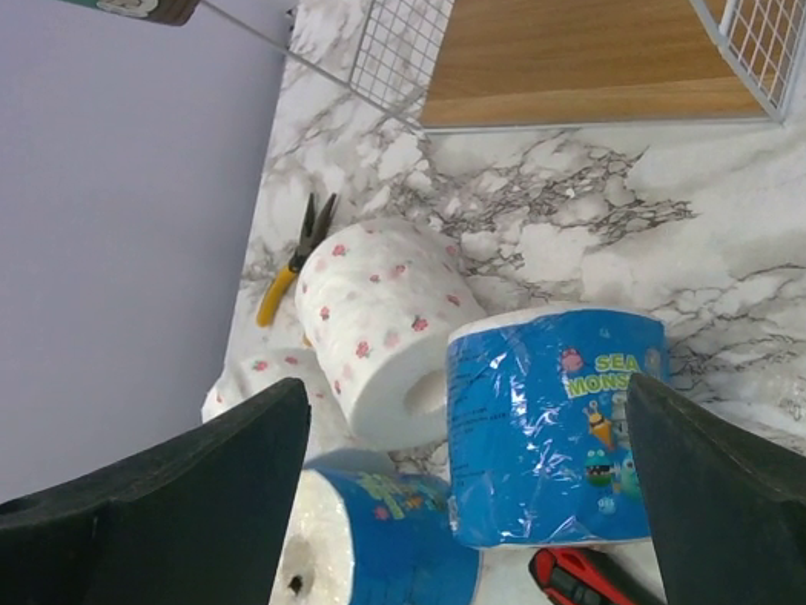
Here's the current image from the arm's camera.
(1) Bucketing x into two bins where bin 0 is the left half, which does the blue roll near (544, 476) fall in, column 0 or column 1?
Solution: column 1
(2) Would a gripper nudging the blue roll straight to the image's closest side edge push it left or right?
Solution: right
